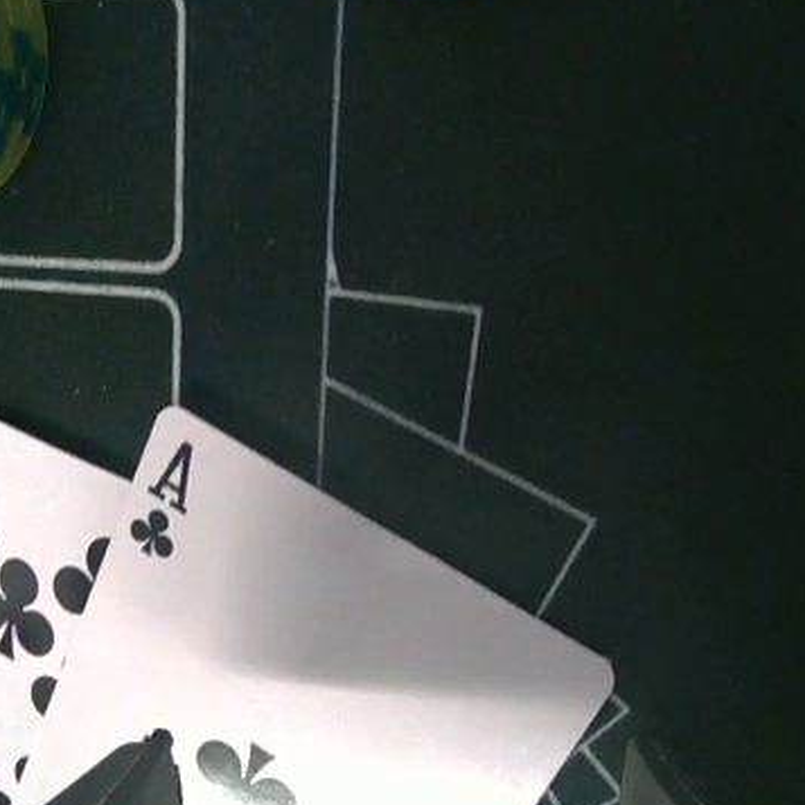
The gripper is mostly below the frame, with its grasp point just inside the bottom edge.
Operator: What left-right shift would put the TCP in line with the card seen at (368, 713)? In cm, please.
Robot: 0.4 cm left
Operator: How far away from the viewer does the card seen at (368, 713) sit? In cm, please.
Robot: 10.6 cm
